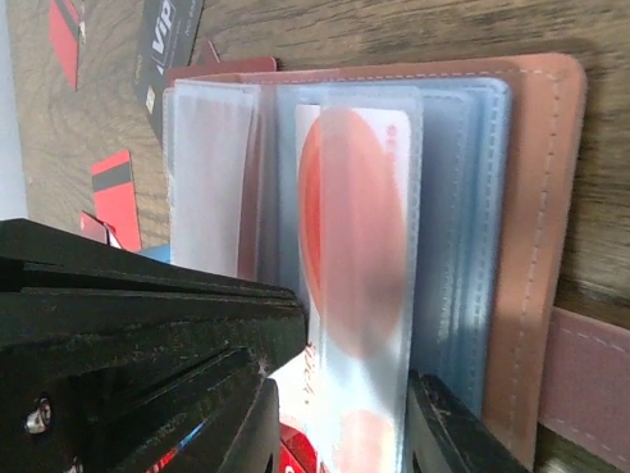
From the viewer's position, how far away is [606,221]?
0.247 feet

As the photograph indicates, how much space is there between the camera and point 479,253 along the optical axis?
0.280 ft

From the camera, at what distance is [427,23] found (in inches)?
3.85

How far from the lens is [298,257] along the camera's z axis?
0.430 feet

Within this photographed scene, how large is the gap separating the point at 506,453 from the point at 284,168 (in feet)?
0.291

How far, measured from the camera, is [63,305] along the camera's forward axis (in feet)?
0.351

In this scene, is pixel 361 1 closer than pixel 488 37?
No

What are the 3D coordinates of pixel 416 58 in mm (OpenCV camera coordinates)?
(21, -37, 101)

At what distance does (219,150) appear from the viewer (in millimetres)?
152

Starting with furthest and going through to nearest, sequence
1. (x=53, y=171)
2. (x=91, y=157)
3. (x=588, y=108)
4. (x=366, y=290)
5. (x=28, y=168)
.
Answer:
(x=28, y=168) → (x=53, y=171) → (x=91, y=157) → (x=366, y=290) → (x=588, y=108)

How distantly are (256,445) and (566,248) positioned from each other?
60mm

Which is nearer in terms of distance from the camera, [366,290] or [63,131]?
[366,290]

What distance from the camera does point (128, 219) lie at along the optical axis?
0.280 metres

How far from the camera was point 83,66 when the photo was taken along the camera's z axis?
12.60 inches

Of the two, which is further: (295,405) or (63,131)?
(63,131)

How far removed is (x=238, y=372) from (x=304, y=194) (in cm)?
4.9

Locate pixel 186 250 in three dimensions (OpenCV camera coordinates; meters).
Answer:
(-0.045, 0.005, 0.177)

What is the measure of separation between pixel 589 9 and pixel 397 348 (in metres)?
0.064

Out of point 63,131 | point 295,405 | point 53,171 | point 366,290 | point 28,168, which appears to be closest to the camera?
point 366,290

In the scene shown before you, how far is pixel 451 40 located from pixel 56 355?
9.9 centimetres

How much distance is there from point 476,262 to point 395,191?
0.019m

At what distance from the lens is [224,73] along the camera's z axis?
0.540 feet

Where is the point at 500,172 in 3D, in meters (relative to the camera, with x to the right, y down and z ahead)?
(0.031, -0.011, 0.081)
